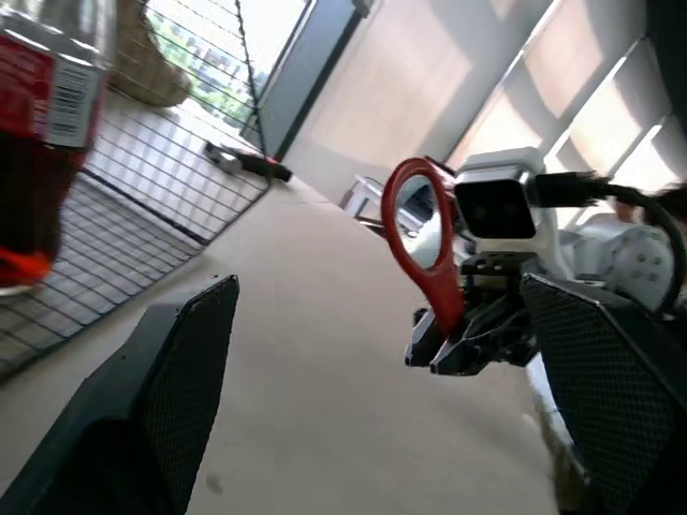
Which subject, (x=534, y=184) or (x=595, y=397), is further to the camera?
(x=534, y=184)

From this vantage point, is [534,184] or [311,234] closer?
[534,184]

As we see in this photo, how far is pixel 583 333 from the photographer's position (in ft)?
0.25

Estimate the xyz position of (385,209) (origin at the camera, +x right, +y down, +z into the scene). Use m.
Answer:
(0.017, -0.020, 0.174)

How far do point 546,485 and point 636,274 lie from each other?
174mm

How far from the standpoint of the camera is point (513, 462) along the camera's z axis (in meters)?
0.33

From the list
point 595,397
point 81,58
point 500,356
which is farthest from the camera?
point 500,356

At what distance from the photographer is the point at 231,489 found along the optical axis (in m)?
0.17

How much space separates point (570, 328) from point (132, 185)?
1.265 ft

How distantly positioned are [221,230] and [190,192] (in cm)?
8.3

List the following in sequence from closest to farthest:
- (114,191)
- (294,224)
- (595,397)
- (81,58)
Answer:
(595,397)
(81,58)
(114,191)
(294,224)

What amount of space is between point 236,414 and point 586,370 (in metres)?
0.18

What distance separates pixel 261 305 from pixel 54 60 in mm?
204

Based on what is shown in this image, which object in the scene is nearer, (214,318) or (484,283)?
(214,318)

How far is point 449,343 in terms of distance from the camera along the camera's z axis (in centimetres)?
18.6

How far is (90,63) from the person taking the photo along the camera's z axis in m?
0.17

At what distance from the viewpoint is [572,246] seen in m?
0.28

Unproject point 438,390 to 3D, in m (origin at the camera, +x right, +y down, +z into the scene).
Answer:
(0.081, 0.113, 0.365)

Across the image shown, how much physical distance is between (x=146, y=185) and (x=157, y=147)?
13.9 cm

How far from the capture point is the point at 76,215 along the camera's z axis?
0.28 metres

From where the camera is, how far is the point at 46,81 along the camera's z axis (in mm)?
159

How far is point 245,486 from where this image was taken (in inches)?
7.03

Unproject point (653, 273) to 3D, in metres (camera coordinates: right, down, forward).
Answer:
(0.211, 0.010, 0.288)
